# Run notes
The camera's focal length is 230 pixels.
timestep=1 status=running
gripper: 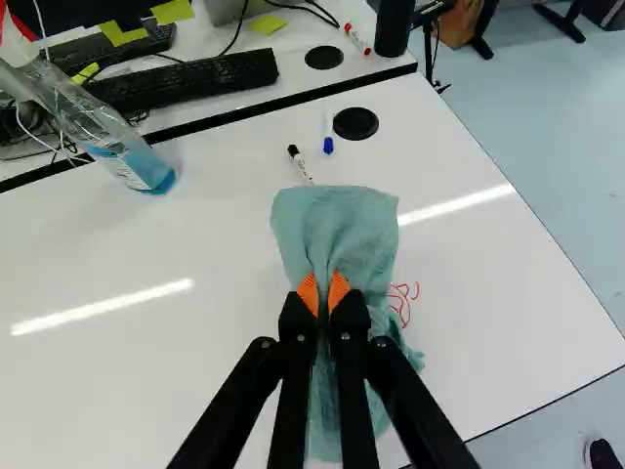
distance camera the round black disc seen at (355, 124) 45.0 centimeters.
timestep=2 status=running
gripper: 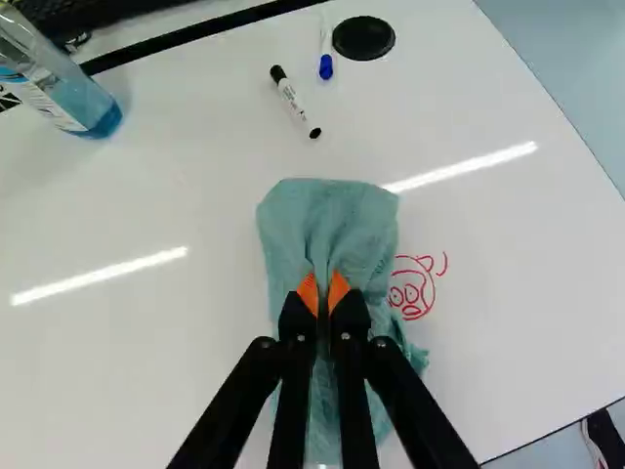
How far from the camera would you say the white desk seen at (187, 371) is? 22.3 centimeters.
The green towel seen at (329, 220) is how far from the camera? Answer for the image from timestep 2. 16.1 centimeters.
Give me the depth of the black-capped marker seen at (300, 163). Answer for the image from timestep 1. 40.6 centimeters.
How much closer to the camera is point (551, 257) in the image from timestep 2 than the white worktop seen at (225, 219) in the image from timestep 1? 14.6 centimeters.
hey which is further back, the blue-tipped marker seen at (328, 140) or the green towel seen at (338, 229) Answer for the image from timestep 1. The blue-tipped marker.
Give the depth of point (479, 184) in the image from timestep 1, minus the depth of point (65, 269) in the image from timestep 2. 12.9 centimeters.
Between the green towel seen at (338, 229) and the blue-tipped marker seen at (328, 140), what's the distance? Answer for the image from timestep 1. 32.0 centimeters.
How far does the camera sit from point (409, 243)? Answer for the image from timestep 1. 35.0 centimeters.
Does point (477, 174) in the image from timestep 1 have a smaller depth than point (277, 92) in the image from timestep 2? No.
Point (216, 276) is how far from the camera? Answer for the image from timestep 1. 34.5 centimeters.
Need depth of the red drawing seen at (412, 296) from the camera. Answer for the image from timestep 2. 23.3 centimeters.
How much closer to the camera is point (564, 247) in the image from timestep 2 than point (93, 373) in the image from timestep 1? 6.0 centimeters.
